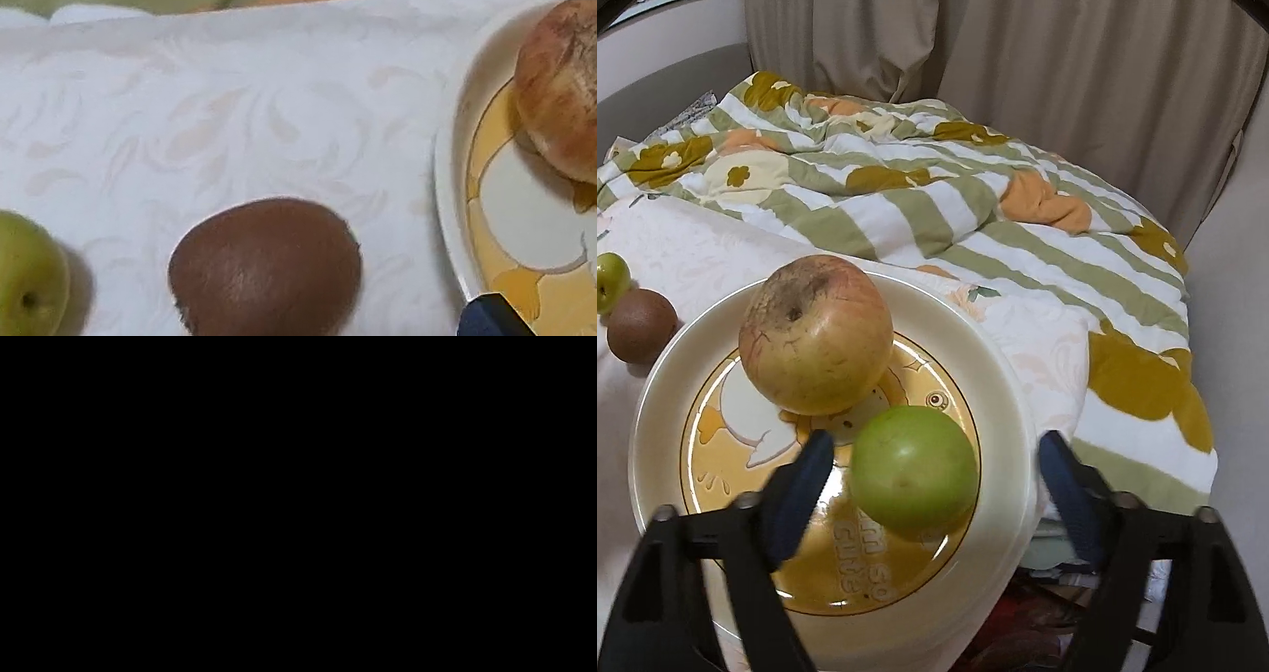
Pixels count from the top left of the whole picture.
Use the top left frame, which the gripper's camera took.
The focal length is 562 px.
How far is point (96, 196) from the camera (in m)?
0.22
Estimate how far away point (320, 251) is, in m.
0.17
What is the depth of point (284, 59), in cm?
24.6
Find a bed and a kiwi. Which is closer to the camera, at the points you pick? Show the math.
Bed: pixel (85, 124), depth ≈ 23.6 cm
Kiwi: pixel (264, 283), depth ≈ 16.2 cm
Compare the depths: 16.2 < 23.6
Closer: kiwi
